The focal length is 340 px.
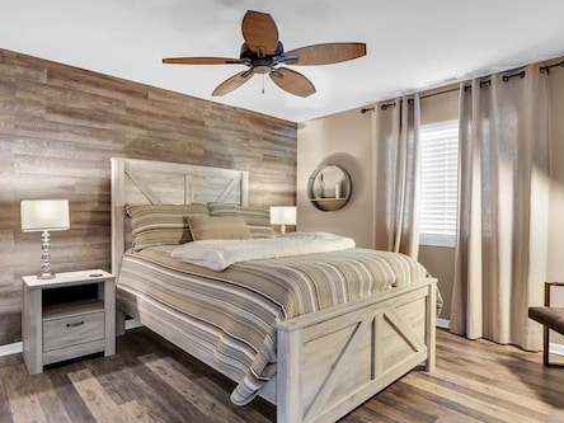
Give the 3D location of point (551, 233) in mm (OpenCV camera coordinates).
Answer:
(2320, 193, 3368)

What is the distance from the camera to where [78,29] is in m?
2.39

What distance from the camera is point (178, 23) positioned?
239 centimetres

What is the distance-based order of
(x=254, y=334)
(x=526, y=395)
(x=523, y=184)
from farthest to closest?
1. (x=523, y=184)
2. (x=526, y=395)
3. (x=254, y=334)

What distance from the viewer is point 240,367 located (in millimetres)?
1759

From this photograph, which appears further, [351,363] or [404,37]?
[404,37]

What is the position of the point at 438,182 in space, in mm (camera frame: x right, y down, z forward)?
(1677, -316, 4041)

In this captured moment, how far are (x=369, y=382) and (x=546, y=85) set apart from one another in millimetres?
3013

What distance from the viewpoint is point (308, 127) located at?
17.2ft

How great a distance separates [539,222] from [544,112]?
3.17ft

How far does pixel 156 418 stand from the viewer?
1.90 m

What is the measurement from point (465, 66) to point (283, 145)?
7.98 ft

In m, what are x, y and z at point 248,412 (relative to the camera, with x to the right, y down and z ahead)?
(-0.21, 1.22, 2.05)

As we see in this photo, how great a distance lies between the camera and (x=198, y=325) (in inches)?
82.3

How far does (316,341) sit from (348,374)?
416mm

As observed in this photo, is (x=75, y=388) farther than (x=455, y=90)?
No

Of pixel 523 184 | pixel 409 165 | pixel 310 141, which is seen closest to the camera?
pixel 523 184

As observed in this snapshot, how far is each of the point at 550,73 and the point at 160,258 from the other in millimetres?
3739

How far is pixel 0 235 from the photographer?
2566 millimetres

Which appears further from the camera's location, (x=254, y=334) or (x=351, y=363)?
(x=351, y=363)

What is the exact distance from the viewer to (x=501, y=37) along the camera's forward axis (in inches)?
114

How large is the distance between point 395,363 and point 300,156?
11.3 ft

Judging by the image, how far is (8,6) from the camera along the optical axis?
2.07 metres
